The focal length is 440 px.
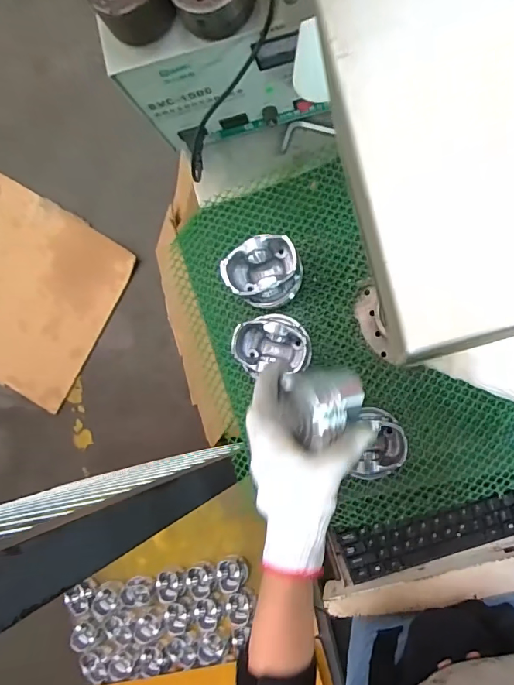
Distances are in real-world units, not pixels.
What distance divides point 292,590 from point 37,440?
1401mm

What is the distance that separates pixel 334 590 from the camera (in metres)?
0.574

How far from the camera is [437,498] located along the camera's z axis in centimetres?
47.6

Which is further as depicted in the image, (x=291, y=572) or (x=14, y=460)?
(x=14, y=460)

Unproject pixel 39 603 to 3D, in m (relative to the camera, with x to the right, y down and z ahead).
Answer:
(-0.135, 0.166, 0.279)

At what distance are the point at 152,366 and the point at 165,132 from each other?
1001mm

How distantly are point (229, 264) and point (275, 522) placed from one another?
0.290 meters

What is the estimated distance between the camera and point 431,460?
47.1 centimetres

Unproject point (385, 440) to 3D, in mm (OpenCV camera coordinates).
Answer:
(145, 112, 474)

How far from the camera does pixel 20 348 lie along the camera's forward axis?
4.939 feet

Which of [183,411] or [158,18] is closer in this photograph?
[158,18]

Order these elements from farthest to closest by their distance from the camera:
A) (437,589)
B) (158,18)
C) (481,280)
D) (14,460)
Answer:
(14,460) > (437,589) > (158,18) > (481,280)

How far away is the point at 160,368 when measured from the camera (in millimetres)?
1518

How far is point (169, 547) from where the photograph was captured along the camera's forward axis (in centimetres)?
108.5

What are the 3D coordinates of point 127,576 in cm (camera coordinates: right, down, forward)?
(-34.6, 64.0, 118.2)

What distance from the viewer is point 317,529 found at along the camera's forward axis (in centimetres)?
31.4

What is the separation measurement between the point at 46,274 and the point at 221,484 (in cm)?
117.2

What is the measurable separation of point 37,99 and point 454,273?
2.265 meters

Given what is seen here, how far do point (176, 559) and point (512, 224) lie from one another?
1.148 meters

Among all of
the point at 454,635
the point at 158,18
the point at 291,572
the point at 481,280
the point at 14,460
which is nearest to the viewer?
the point at 481,280

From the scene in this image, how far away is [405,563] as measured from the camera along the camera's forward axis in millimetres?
551

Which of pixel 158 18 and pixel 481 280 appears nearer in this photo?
pixel 481 280

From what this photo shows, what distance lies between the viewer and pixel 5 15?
6.299ft
